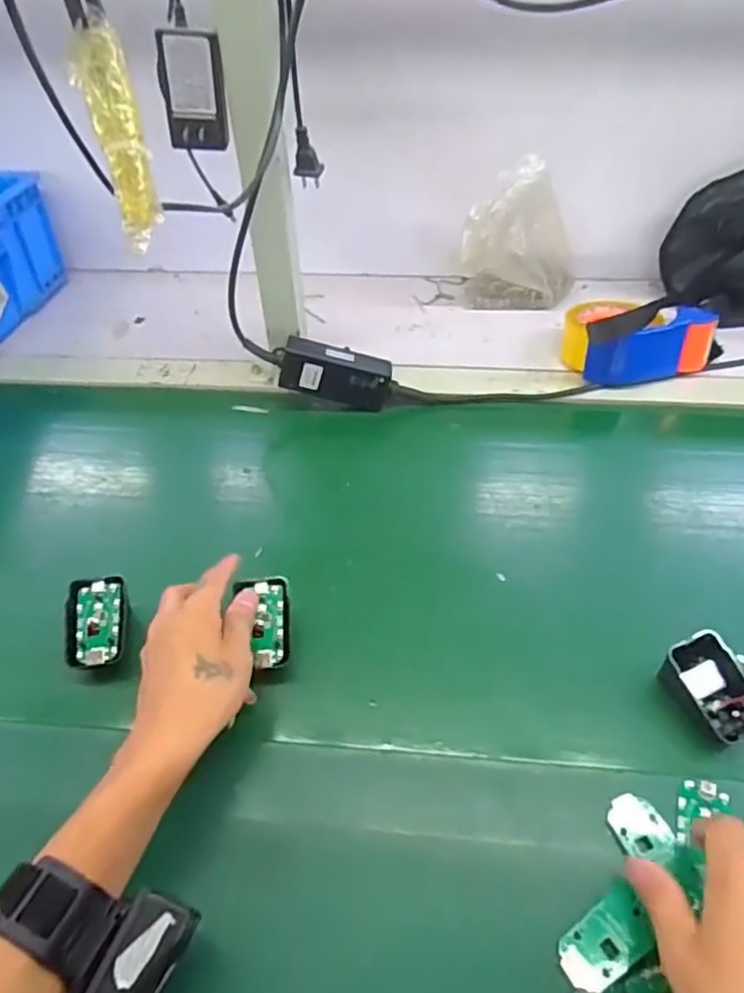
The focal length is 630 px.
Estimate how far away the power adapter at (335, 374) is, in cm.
66.9
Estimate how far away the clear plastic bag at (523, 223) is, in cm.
78.7
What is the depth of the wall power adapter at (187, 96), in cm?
51.3
